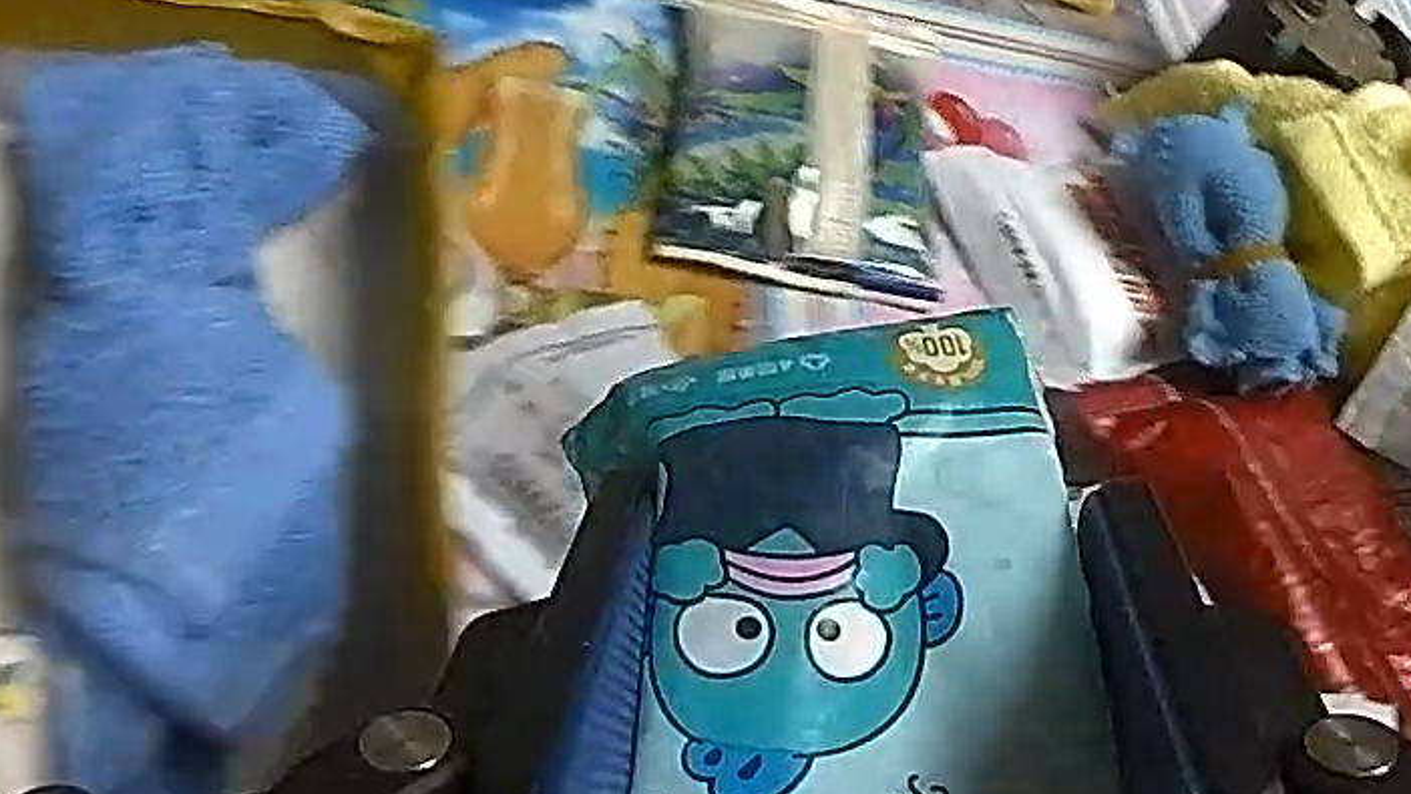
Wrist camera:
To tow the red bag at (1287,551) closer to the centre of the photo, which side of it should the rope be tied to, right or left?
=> left
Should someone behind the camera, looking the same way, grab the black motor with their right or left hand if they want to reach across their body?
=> left
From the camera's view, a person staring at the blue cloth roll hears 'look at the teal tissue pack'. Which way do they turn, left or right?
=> left
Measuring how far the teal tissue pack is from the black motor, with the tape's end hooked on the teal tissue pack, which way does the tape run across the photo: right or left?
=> right
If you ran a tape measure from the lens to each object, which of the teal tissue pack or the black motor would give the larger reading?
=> the black motor
